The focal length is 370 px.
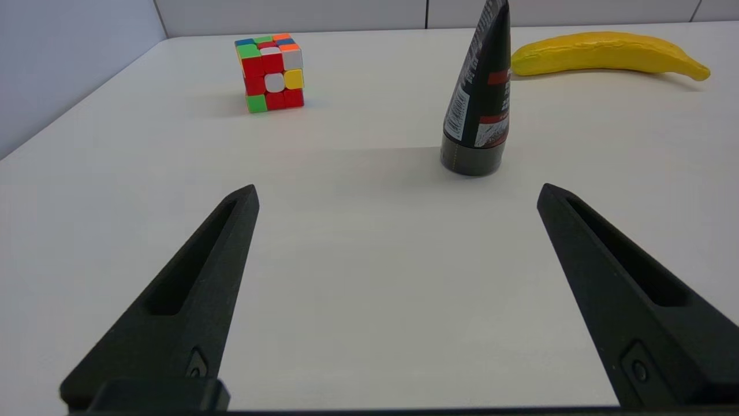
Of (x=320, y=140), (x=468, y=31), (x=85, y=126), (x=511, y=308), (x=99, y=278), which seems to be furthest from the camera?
(x=468, y=31)

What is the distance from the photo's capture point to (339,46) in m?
0.52

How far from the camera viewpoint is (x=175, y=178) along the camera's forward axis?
0.29 m

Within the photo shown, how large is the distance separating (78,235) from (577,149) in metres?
0.38

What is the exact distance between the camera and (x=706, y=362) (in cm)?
6.2

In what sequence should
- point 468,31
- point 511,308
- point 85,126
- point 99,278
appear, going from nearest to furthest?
point 511,308
point 99,278
point 85,126
point 468,31

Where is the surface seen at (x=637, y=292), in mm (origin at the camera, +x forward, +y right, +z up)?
(75, 54, -16)

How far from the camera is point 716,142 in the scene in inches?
12.27

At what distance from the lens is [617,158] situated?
0.30m

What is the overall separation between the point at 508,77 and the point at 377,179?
0.376 feet

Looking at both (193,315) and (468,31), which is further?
(468,31)

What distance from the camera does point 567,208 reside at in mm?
103

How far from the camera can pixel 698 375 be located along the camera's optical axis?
0.06m

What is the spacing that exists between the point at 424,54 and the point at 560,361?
0.42m

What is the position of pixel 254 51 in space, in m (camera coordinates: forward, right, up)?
(0.348, -0.114, 0.152)

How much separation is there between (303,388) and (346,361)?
0.02 metres

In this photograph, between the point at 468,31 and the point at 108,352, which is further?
the point at 468,31

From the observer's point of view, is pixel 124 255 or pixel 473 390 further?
pixel 124 255

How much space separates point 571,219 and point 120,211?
28.8cm

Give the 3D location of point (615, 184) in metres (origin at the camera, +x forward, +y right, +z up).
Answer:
(0.274, 0.178, 0.022)

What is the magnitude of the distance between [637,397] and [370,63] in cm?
46.0

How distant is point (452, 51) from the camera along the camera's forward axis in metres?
0.50

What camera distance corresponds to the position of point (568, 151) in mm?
309
